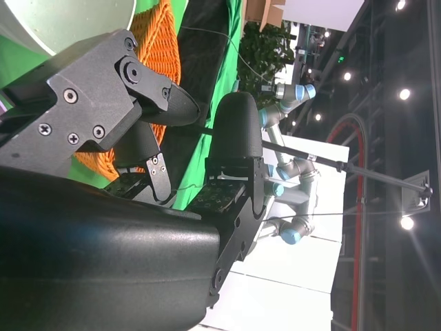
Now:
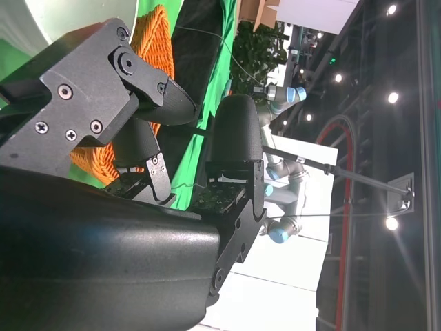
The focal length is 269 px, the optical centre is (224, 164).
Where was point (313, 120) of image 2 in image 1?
[322, 119]
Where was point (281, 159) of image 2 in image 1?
[291, 159]
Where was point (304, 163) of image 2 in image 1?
[315, 160]
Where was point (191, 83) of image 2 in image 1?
[198, 83]
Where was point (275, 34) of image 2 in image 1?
[281, 34]
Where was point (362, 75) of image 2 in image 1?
[371, 73]
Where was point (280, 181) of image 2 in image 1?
[290, 181]
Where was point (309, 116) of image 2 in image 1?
[318, 115]
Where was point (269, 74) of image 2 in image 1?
[276, 74]
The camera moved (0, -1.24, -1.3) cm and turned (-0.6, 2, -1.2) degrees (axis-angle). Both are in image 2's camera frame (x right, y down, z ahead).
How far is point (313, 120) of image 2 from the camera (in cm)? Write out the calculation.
Same point in image 1: (322, 119)
Lens distortion: small
Without the rotation = (322, 119) rotated by (0.6, -2, 1.2) degrees = (313, 119)
Shift in y = 119 - 120 = -1 px, too small to triangulate
Depth ~ 552.7 cm
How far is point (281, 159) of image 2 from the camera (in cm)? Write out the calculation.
Same point in image 1: (291, 159)
Lens distortion: small
Without the rotation = (291, 159) rotated by (0.6, -2, 1.2) degrees = (281, 158)
Shift in y = 158 - 159 = -1 px, too small to triangulate
Depth ~ 183.1 cm
